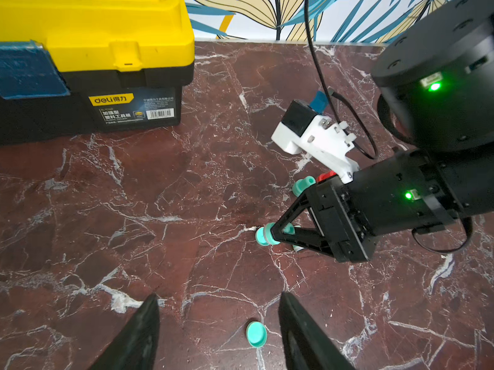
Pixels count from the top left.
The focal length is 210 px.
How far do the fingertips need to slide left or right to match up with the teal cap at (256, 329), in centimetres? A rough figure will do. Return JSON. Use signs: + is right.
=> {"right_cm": 5}
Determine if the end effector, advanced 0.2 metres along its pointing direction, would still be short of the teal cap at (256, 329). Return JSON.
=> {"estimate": false}
